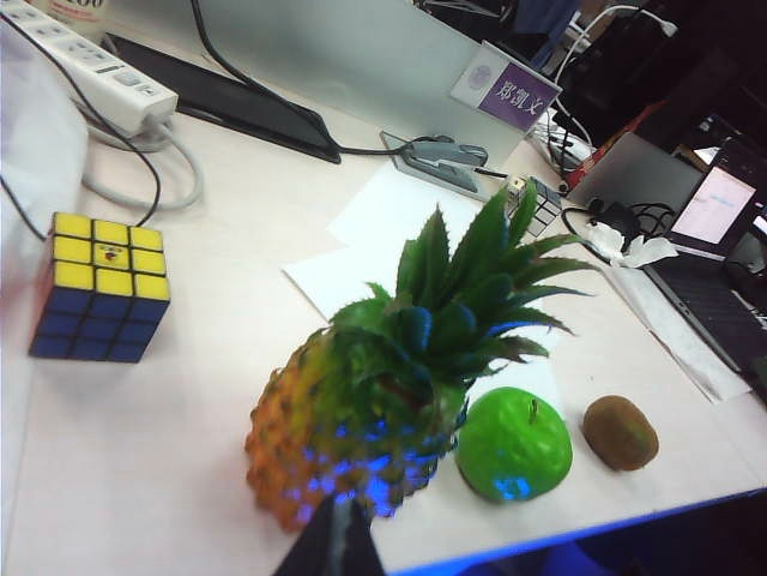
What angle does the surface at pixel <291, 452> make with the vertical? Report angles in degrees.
2°

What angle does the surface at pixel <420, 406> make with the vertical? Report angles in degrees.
27°

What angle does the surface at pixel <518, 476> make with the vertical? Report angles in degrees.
14°

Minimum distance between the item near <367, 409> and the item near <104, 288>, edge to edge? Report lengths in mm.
70 mm

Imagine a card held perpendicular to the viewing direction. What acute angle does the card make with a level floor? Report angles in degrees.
57°

